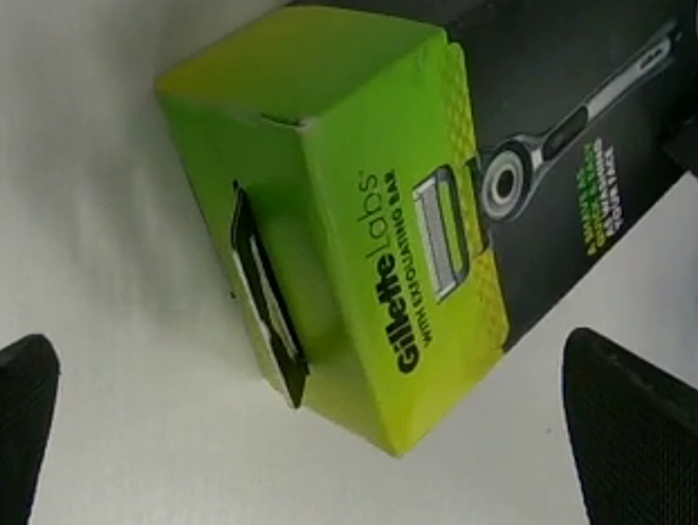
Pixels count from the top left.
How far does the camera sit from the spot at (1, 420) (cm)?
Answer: Roughly 12.1 centimeters.
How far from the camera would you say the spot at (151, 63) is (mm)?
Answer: Roughly 200 millimeters.
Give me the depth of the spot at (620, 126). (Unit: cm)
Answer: Roughly 25.3 centimeters.
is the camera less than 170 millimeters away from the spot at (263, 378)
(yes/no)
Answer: No.
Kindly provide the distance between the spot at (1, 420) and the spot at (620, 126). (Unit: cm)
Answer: Roughly 19.3 centimeters.
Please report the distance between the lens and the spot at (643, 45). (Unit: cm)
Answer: Roughly 25.0 centimeters.
